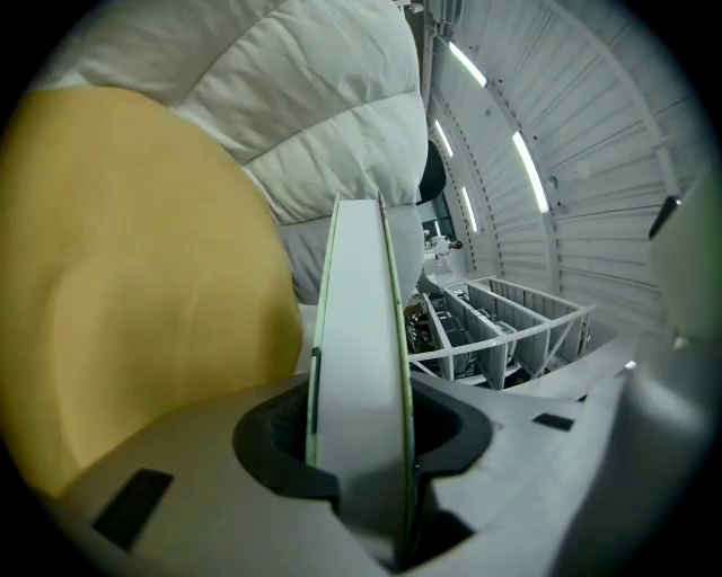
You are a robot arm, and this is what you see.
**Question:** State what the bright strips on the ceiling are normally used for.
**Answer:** Lighting up the room.

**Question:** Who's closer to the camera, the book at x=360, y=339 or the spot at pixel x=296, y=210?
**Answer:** book at x=360, y=339

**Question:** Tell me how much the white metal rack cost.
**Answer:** Can't tell from the photo.

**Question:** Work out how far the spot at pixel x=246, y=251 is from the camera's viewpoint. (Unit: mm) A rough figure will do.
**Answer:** 174

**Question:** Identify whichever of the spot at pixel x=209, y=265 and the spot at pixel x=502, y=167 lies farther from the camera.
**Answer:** spot at pixel x=502, y=167

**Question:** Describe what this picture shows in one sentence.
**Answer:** A fisheye view shows a pale, thin-edged object like a book standing upright in a dark gripper, with a yellow rounded shape and white padded fabric on the left and a white metal rack under a ribbed, curved-looking ceiling with strip lights on the right.

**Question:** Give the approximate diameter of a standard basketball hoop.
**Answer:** About 45 cm (18 inches).

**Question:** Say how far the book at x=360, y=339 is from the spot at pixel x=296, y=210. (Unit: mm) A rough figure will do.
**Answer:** 252

